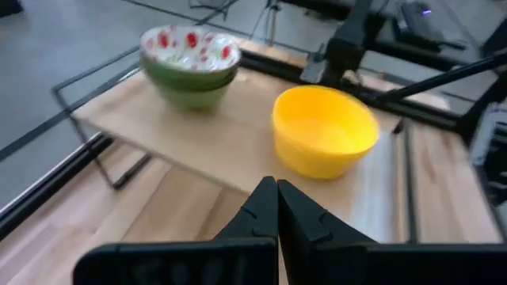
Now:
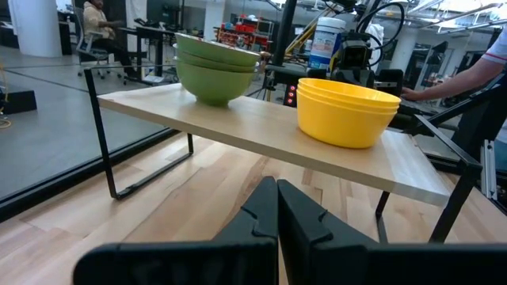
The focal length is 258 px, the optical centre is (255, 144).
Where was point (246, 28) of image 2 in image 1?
out of view
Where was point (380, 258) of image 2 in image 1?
on the gripper
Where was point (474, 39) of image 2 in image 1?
out of view
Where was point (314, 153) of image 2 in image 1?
hidden
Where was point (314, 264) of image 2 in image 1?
on the gripper
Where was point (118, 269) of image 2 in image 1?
on the gripper
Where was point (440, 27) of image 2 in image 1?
out of view
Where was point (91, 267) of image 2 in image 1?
on the gripper
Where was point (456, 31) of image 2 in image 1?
out of view
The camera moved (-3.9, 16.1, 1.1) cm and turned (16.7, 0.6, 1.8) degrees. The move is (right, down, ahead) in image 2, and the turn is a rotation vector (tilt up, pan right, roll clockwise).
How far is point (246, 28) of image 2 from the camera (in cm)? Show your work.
Match in image 1: out of view, so can't triangulate
Depth by eye ≈ 323.7 cm
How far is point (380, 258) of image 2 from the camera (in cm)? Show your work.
Match in image 1: it moves with the camera, so can't triangulate
Depth by eye ≈ 3.6 cm
